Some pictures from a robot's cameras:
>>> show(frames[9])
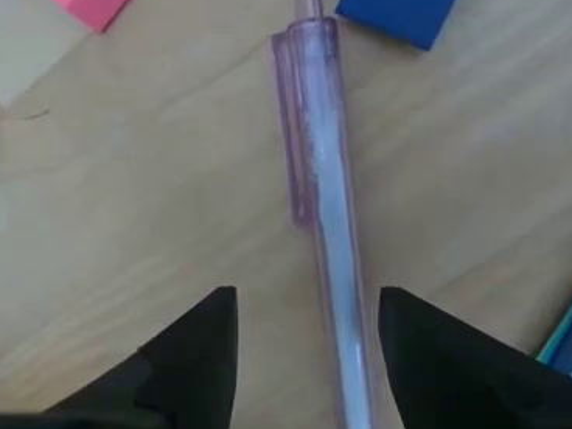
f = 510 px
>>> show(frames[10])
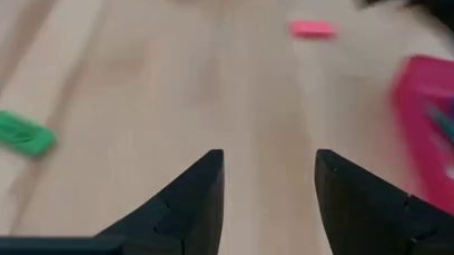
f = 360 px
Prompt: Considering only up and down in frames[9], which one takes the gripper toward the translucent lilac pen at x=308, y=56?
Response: Up.

